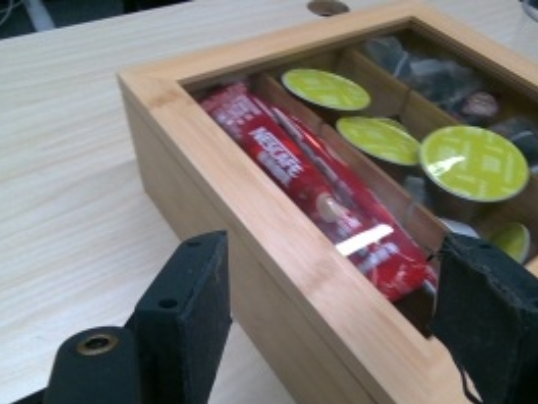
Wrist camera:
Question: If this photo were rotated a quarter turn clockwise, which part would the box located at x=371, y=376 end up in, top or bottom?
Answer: bottom

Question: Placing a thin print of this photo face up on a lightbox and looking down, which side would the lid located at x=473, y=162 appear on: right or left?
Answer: right

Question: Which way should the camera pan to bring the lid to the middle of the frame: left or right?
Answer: right

